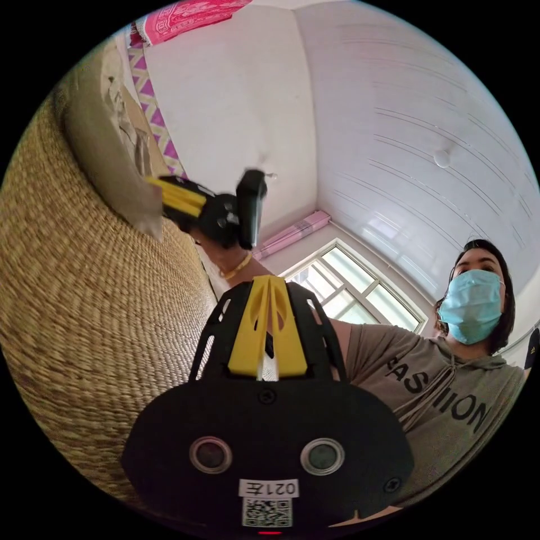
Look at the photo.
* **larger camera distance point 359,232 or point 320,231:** Point 320,231.
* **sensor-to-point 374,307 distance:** 2.61 m.
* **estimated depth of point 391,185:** 1.77 m.
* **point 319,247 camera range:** 3.36 m.
